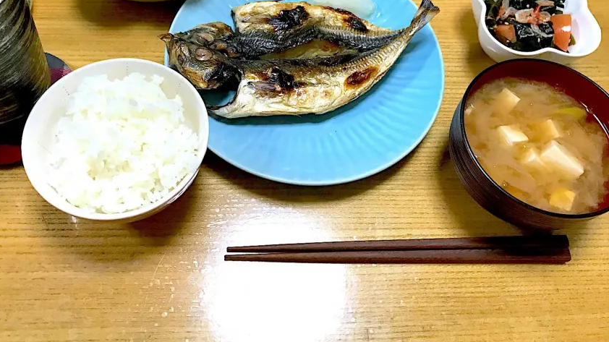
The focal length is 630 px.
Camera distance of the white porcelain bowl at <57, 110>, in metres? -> Close to 0.397 m.
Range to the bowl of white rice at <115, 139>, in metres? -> It's 0.387 m away.
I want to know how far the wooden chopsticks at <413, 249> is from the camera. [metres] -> 0.418 m.
